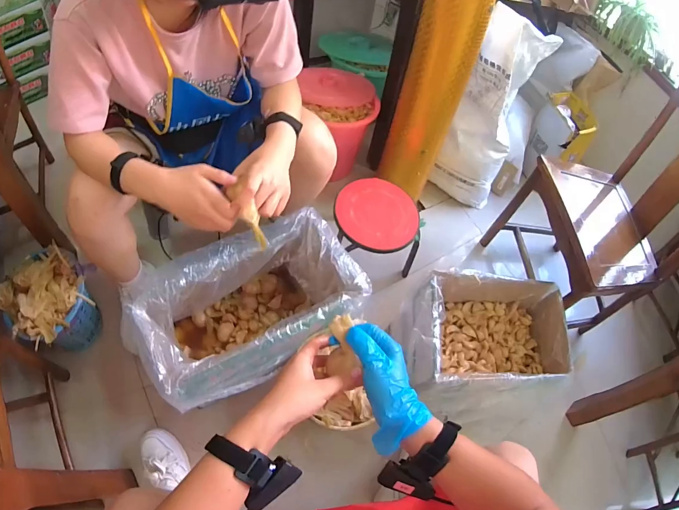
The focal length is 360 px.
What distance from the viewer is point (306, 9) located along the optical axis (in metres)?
1.173

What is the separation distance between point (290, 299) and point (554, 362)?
2.281 feet

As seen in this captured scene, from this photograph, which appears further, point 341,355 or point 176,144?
point 176,144

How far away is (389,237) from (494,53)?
23.55 inches

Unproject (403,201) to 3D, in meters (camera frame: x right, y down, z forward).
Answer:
(0.169, -0.136, 0.930)

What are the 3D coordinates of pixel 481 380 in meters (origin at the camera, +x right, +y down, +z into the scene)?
(0.294, 0.250, 0.659)

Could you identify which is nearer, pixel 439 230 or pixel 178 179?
pixel 178 179

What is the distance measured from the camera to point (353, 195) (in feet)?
3.031

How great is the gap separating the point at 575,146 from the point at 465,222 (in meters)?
0.613

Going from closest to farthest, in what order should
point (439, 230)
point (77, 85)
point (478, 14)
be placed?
point (77, 85) → point (478, 14) → point (439, 230)

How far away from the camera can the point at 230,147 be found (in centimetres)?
74.8

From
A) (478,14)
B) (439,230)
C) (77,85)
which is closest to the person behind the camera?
(77,85)

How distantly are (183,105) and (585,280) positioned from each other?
3.121 ft

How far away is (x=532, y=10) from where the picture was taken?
32.62 inches

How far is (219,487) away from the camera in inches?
10.71

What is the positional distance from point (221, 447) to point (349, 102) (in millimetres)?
997

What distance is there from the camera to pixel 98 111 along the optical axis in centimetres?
47.3

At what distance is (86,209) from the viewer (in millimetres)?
503

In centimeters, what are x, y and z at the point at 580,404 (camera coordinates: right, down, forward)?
(79.5, 47.8, 89.7)

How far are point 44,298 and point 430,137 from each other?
3.421 feet

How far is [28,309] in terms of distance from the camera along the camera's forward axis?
55.9cm

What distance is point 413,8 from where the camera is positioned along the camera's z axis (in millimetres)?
813
